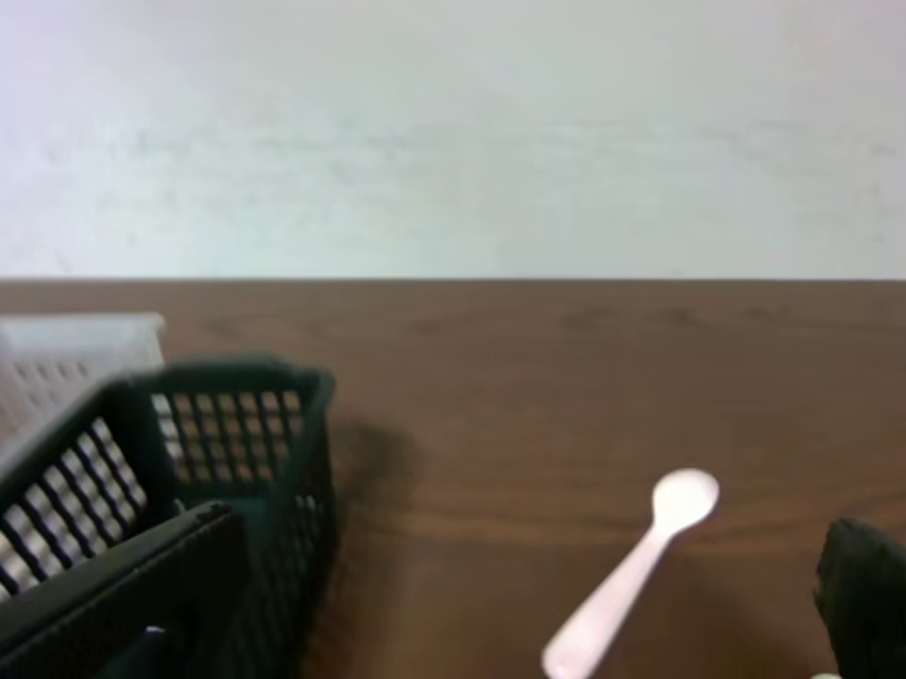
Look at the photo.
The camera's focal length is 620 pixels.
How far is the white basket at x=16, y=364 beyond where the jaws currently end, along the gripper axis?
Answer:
0.263 metres
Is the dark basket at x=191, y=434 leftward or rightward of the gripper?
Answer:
Left
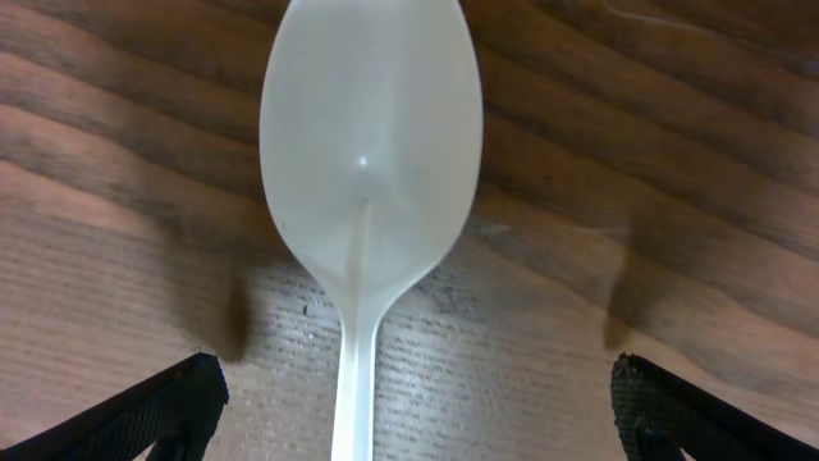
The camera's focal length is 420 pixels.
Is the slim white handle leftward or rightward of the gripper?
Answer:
Left
